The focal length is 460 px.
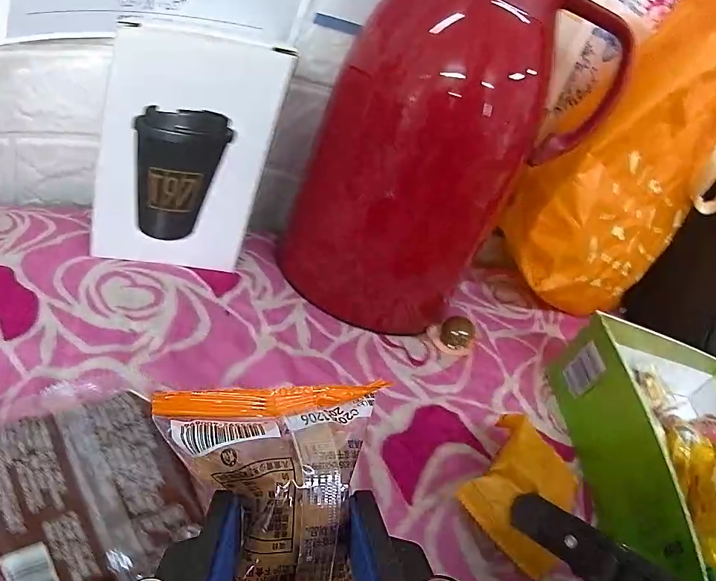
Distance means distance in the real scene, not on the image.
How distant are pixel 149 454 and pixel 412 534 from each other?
4.95 inches

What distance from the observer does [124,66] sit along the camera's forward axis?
195mm

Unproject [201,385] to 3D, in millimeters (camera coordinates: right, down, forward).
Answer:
(-74, 44, 204)

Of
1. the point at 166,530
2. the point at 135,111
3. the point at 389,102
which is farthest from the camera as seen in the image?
the point at 389,102

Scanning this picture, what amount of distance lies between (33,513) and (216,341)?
134 mm

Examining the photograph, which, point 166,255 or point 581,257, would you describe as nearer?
point 166,255

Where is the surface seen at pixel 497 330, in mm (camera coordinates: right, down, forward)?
(112, 28, 354)

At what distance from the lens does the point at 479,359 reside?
1.026ft

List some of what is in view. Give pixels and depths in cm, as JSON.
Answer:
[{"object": "white cup box", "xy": [189, 153], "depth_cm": 23.5}, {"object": "brown snack packet", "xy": [70, 487], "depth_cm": 11.8}, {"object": "small round bead", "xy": [456, 333], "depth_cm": 31.2}, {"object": "orange bag", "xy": [642, 160], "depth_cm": 31.5}, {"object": "red thermos jug", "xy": [427, 145], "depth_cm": 24.8}]

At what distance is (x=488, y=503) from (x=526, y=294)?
0.253 meters

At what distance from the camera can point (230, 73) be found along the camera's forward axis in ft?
0.708

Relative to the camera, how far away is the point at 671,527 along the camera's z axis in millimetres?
194

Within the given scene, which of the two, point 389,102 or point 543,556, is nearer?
point 543,556

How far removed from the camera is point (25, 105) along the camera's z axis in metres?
0.260

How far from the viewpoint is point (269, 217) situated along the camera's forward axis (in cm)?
38.0

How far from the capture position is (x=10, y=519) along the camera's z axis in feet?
0.336

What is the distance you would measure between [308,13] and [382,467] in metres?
0.297

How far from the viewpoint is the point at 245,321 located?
25.1 centimetres
